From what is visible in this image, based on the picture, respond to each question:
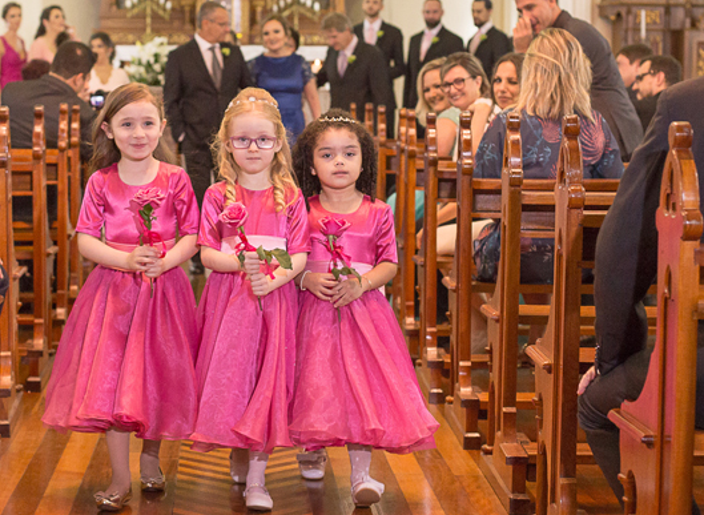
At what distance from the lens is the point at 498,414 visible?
12.1 feet

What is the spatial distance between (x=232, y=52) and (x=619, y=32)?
515cm

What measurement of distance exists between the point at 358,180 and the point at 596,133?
123 centimetres

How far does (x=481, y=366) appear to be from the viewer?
5.05 meters

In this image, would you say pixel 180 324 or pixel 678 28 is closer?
pixel 180 324

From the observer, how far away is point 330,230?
128 inches

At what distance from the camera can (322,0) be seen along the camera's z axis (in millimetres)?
14021

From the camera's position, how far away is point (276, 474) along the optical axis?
3675mm

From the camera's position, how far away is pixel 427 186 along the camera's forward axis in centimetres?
448

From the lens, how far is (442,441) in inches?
161

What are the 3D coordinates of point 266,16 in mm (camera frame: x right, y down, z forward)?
(-1028, -2918, 13777)

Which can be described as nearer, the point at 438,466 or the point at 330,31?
the point at 438,466

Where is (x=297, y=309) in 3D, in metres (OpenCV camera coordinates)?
(-0.16, 0.15, 3.27)

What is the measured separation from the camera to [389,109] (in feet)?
28.5

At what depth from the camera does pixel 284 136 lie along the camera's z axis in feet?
10.6

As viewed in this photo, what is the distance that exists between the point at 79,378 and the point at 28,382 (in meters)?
1.63

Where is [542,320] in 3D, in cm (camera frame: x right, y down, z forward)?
(61, 20, 378)

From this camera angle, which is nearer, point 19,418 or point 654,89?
point 19,418

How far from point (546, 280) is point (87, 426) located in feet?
6.02

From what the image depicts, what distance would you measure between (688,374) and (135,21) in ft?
41.0

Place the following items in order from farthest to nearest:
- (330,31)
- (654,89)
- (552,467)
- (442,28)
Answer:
(442,28), (330,31), (654,89), (552,467)

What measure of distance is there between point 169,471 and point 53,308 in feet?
7.25

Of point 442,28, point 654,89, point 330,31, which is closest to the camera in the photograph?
point 654,89
